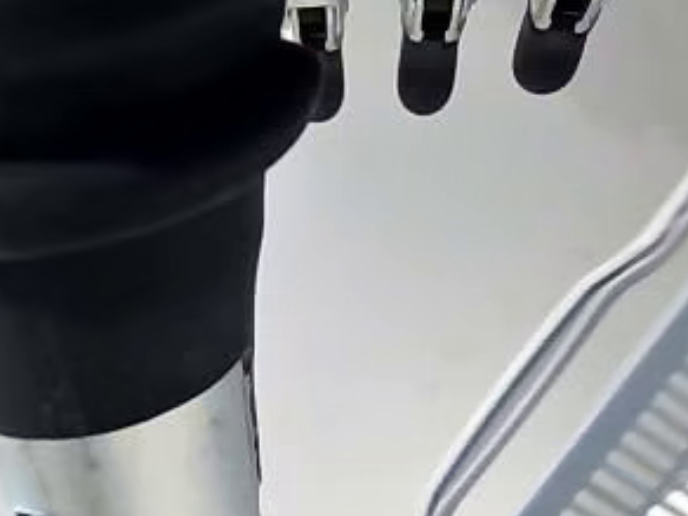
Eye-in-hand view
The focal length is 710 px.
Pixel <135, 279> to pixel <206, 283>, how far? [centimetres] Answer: approx. 0.8 centimetres
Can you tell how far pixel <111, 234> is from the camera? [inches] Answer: approx. 2.4 inches
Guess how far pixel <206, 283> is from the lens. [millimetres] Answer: approx. 71 millimetres
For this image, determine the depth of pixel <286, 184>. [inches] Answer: approx. 27.9 inches
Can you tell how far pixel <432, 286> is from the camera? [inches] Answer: approx. 28.6 inches
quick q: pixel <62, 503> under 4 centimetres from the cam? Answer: no
